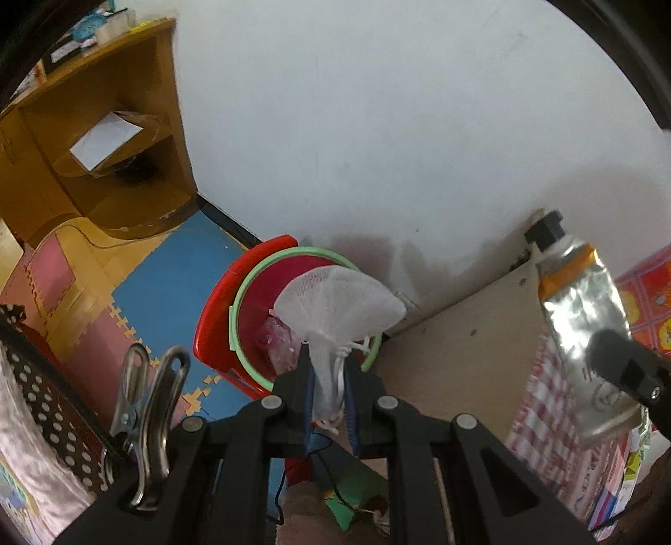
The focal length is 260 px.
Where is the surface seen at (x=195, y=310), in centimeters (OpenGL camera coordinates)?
(-45.4, -8.3, -82.0)

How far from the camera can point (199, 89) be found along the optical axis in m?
0.426

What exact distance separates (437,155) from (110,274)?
115.1cm

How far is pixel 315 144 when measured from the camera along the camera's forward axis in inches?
16.28

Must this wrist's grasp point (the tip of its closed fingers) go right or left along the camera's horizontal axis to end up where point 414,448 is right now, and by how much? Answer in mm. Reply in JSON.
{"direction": "right", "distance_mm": 24}

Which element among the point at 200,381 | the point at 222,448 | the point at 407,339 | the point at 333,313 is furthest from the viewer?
the point at 200,381

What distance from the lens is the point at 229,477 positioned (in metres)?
0.045

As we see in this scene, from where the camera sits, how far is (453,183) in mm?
319

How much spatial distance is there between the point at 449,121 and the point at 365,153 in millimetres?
154

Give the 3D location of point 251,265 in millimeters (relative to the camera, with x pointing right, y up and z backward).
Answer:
(-124, 36, -422)

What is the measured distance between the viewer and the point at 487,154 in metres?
0.251

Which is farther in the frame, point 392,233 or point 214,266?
point 214,266

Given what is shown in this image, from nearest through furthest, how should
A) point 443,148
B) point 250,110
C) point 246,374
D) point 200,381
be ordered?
point 443,148 < point 250,110 < point 246,374 < point 200,381

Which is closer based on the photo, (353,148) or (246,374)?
(353,148)

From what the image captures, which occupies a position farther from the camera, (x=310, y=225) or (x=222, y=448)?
(x=310, y=225)

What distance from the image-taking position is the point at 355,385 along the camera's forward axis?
0.087m

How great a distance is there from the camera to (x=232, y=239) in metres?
0.948

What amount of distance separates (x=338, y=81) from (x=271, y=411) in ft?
1.322

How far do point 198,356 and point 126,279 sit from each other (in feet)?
2.439

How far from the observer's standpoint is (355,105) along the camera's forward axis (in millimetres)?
311

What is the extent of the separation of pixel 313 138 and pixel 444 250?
309 millimetres

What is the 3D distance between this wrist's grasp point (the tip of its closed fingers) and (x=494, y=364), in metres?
0.238

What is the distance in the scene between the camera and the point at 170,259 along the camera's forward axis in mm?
867

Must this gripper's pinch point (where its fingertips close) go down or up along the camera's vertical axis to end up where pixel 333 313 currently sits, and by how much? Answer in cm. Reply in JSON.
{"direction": "up", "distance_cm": 2.2}

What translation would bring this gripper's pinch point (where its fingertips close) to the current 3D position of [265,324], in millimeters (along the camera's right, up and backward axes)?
(-125, -45, -403)

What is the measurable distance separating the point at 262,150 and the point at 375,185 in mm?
272

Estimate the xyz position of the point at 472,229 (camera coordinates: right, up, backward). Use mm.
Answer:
(235, 91, -355)
